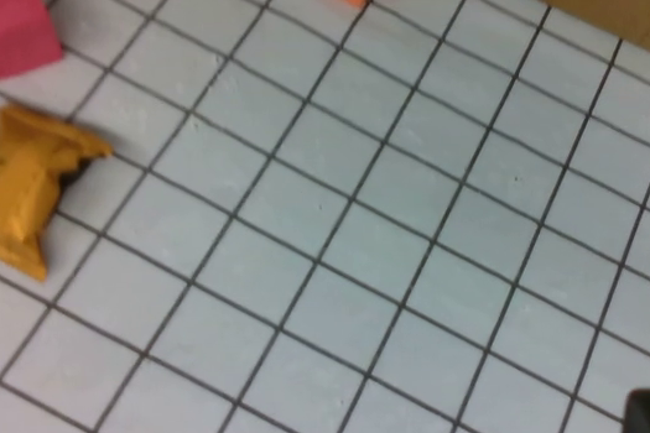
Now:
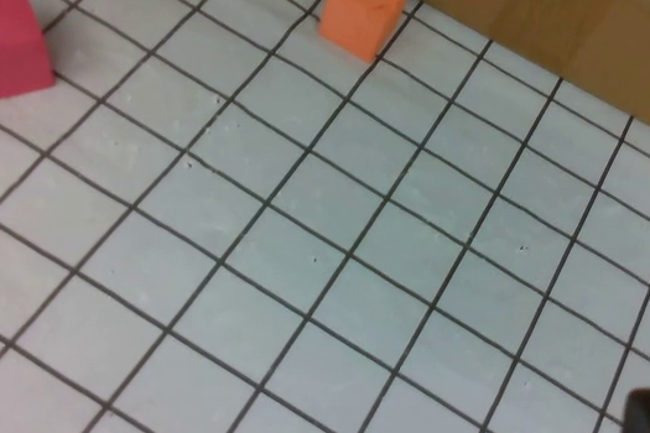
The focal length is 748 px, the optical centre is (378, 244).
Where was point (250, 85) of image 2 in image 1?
[246, 42]
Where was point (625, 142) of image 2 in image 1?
[615, 66]
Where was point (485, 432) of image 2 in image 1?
[489, 353]
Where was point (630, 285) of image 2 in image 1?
[622, 206]
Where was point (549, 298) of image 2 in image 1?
[543, 226]
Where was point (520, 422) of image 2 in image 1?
[521, 342]
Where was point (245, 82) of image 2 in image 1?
[241, 38]
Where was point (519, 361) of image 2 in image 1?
[517, 287]
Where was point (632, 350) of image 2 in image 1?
[625, 268]
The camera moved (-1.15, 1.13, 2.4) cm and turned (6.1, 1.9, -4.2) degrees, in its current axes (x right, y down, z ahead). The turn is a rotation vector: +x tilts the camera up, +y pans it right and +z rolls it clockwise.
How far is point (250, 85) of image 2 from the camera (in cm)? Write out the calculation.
Match in image 1: (246, 42)
Lens distortion: small
Without the rotation = (246, 42) rotated by (-6.1, -1.9, 4.2) degrees = (236, 115)
Disparity in y = 115 - 85 = 30 px
Pixels from centre = 115 - 244 = -129 px
Depth = (focal length · move down - pixels from centre · move ahead) / disparity = (748 · 1.13 - (-129) · 2.4) / 30 = (845.24 - (-309.6)) / 30 = 1154.84 / 30 = 38.5 cm
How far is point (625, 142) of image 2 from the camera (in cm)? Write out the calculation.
Match in image 1: (615, 66)
Lens distortion: small
Without the rotation = (615, 66) rotated by (-6.1, -1.9, 4.2) degrees = (593, 166)
Disparity in x = 593 - 625 = -32 px
Pixels from centre = 593 - 378 = 215 px
Depth = (focal length · move right - pixels from centre · move ahead) / disparity = (748 · (-1.15) - 215 · 2.4) / (-32) = (-860.2 - 516) / (-32) = -1376.2 / (-32) = 43.0 cm
